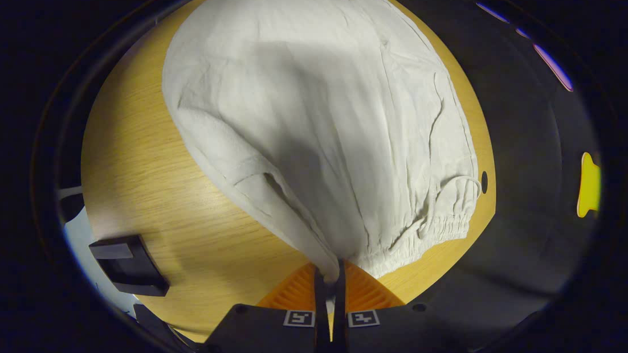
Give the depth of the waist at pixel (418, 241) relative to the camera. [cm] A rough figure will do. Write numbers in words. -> fifteen centimetres
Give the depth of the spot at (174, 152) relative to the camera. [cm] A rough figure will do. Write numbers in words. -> ten centimetres
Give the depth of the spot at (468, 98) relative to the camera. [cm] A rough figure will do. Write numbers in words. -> twenty-seven centimetres
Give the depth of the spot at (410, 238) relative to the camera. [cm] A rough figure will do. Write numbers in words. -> fifteen centimetres
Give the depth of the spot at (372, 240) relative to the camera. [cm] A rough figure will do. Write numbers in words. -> fourteen centimetres
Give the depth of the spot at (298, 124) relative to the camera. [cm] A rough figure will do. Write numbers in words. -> thirteen centimetres
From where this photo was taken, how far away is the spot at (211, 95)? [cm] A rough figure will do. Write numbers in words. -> eleven centimetres
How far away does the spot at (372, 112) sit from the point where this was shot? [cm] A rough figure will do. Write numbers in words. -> fifteen centimetres
